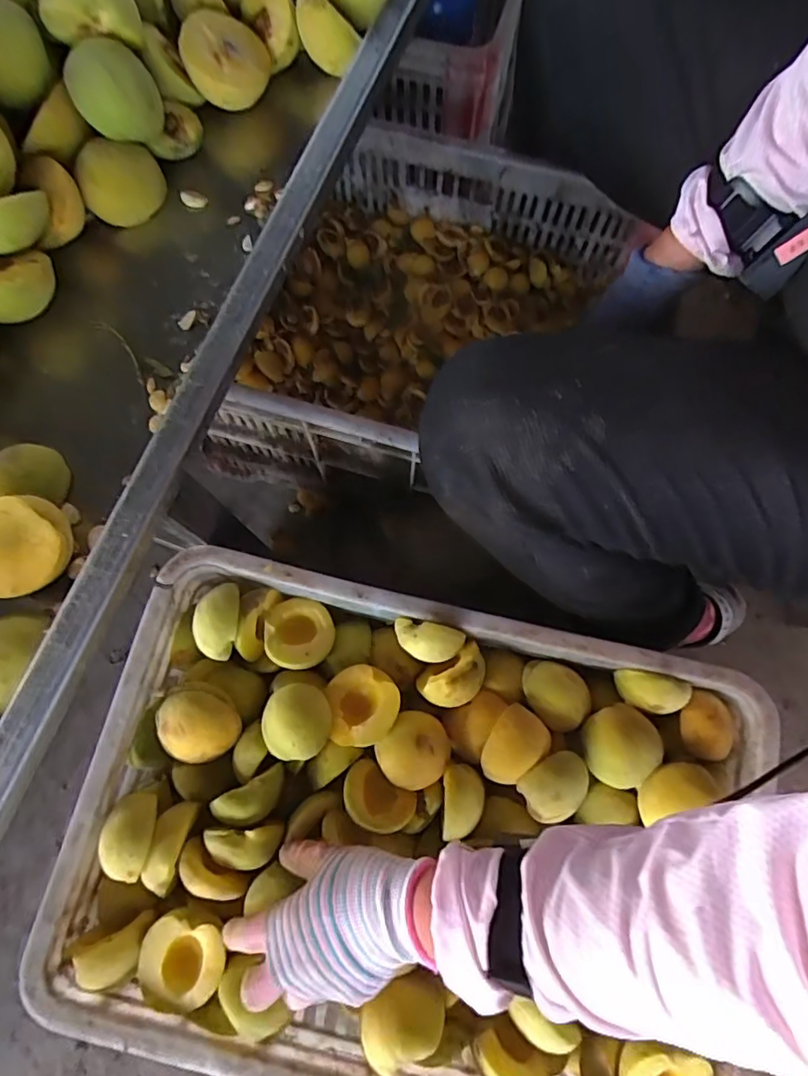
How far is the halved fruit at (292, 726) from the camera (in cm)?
45.7
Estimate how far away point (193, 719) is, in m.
0.453
